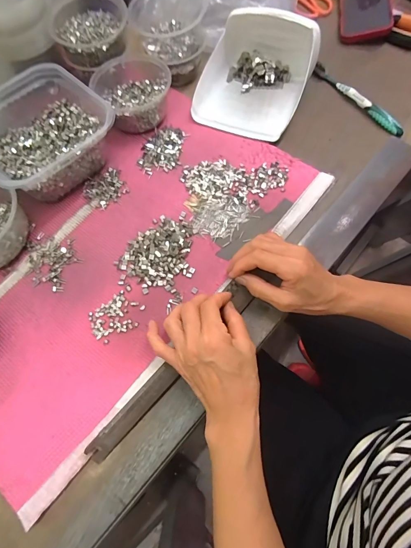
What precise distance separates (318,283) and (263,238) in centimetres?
7.7

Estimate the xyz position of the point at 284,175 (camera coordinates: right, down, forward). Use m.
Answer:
(0.108, -0.135, 0.436)

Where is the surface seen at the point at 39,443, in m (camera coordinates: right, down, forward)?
(-0.173, 0.177, 0.323)

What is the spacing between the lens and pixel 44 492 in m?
0.30

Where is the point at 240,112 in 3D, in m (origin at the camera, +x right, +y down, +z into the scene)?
(0.054, -0.254, 0.500)

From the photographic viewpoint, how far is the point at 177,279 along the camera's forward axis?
15.30 inches

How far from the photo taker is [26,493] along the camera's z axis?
303mm

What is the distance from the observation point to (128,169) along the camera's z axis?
461mm

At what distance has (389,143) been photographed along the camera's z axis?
0.46 meters

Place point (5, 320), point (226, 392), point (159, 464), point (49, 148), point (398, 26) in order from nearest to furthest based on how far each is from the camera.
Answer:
point (226, 392) < point (159, 464) < point (5, 320) < point (49, 148) < point (398, 26)

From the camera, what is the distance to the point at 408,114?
49.2cm

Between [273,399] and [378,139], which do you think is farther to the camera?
[273,399]

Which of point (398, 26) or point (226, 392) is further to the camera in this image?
point (398, 26)

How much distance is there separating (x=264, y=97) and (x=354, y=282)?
0.34 m

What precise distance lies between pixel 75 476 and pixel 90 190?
34.8 centimetres

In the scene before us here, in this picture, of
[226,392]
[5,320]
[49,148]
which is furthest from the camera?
[49,148]

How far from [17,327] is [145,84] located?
15.73 inches

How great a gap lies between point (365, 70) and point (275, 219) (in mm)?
331

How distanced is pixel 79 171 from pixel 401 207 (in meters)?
0.85

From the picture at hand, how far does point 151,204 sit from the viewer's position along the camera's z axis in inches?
17.14

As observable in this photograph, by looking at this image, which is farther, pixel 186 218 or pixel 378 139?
pixel 378 139

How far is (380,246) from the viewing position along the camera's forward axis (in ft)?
3.80

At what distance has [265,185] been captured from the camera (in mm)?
433
